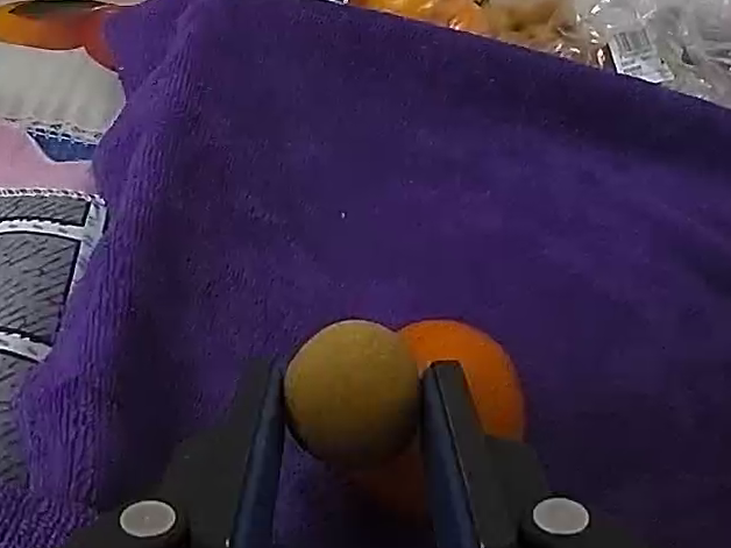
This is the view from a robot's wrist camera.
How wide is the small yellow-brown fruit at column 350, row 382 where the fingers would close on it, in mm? 21
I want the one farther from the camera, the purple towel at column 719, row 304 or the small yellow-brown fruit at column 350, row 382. purple towel
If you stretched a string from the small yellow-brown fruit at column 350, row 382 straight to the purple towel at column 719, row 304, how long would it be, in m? 0.179
